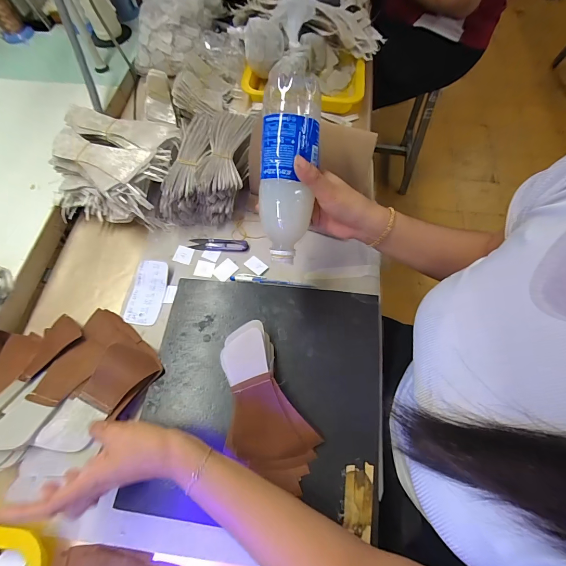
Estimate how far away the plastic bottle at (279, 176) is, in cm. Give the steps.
Edges: (294, 52), (285, 262)
Real size across the line of sight ≈ 24.5 cm
Size in the image = sqrt((294 - 285)^2 + (262 - 52)^2) = 210 px
Focal length ≈ 310 px
Distance = focal length * real size / size in the image = 310 * 24.5 / 210 = 36.2 cm
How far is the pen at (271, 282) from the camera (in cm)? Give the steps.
Edges: (229, 277), (313, 286)
Real size across the line of sight ≈ 13.4 cm
Size in the image = sqrt((313 - 229)^2 + (286 - 277)^2) = 84 px
Distance = focal length * real size / size in the image = 310 * 13.4 / 84 = 49.5 cm
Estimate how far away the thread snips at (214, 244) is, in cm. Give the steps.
Edges: (187, 246), (249, 249)
Real size across the line of sight ≈ 10.3 cm
Size in the image = sqrt((249 - 187)^2 + (249 - 246)^2) = 62 px
Distance = focal length * real size / size in the image = 310 * 10.3 / 62 = 51.5 cm
